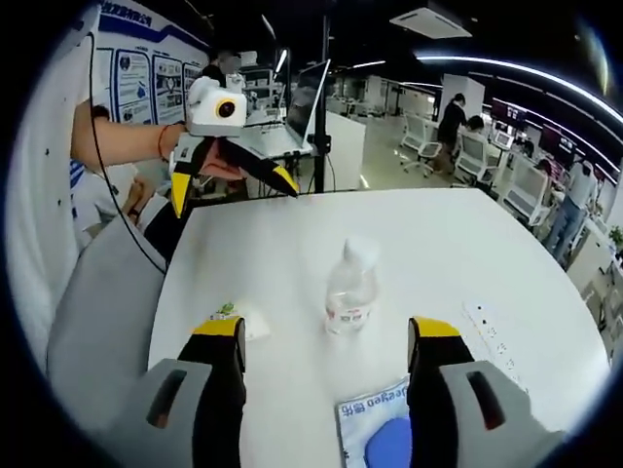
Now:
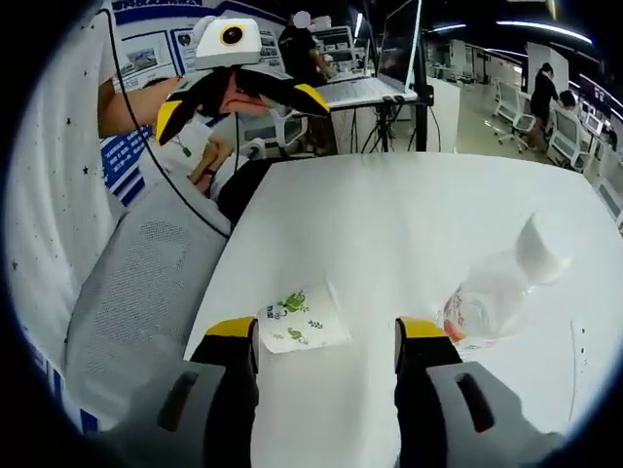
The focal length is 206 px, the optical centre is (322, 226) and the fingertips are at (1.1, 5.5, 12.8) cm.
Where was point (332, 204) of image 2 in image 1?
[245, 241]
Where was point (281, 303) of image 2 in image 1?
[219, 311]
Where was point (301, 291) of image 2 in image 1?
[230, 302]
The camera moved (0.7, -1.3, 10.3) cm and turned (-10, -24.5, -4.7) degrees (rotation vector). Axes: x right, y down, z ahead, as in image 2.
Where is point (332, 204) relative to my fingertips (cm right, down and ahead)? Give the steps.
In image 1: (245, 241)
Lens distortion: small
Without the rotation = (245, 241) rotated by (10, 24.5, 4.7) degrees = (337, 202)
Shift in x = 337 - 332 = 5 px, too small to triangulate
Estimated depth ≈ 35.7 cm
Right of the camera ≈ 1.6 cm
Down from the camera ≈ -3.9 cm
Offset = (right, down, depth) - fingertips = (1.6, -3.9, 35.7) - (1.1, 5.5, 12.8) = (0.5, -9.4, 22.9) cm
Is that point where the fingertips would close? no
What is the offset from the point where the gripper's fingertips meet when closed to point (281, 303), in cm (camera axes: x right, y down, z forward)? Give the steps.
In image 1: (219, 311)
Lens distortion: too large to triangulate
Estimated depth ≈ 18.4 cm
Right of the camera ≈ -3.9 cm
Down from the camera ≈ 7.3 cm
Offset = (right, down, depth) - fingertips = (-3.9, 7.3, 18.4) - (1.1, 5.5, 12.8) = (-5.0, 1.8, 5.6) cm
Is that point where the fingertips would close? no
